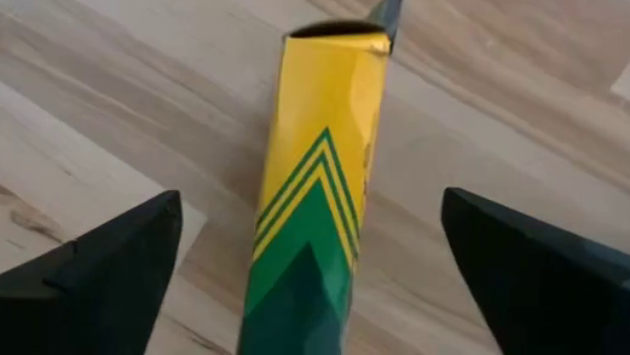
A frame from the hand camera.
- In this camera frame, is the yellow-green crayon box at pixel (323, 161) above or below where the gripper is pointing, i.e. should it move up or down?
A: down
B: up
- B: up
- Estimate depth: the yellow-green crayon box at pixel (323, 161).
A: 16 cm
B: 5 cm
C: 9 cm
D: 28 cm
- C: 9 cm
